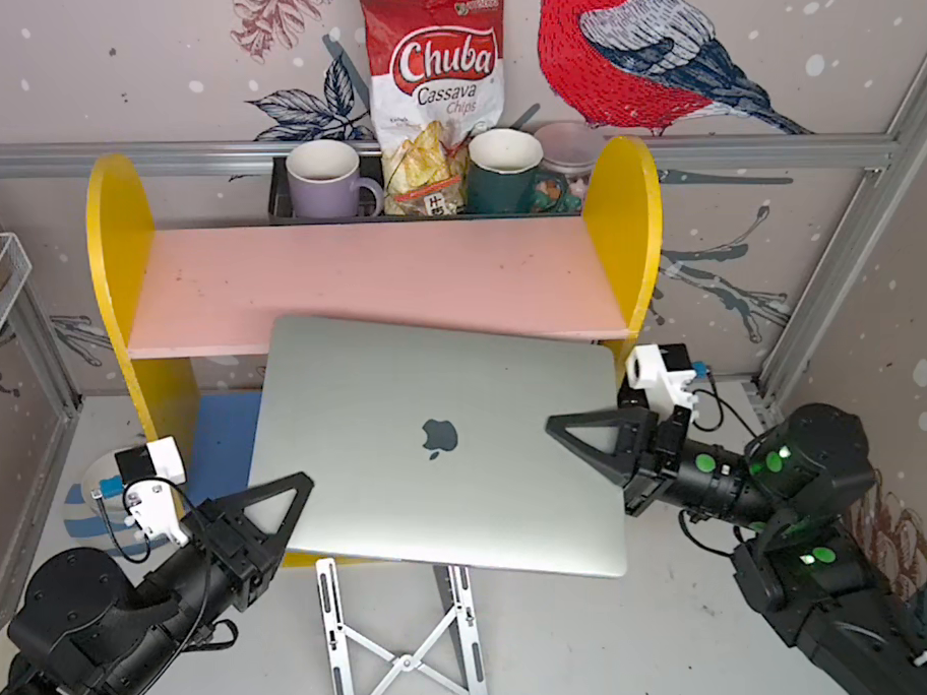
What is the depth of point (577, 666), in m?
0.928
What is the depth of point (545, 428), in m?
0.623
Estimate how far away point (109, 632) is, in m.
0.436
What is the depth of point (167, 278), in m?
0.782
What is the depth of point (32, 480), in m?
1.183
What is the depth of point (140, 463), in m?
0.563
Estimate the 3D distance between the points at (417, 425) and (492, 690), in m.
0.433
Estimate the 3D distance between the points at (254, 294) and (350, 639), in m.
0.412
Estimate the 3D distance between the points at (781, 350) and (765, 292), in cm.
10.2
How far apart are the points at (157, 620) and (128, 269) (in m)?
0.451
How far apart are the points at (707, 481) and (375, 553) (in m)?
0.271
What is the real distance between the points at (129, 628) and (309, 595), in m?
0.437
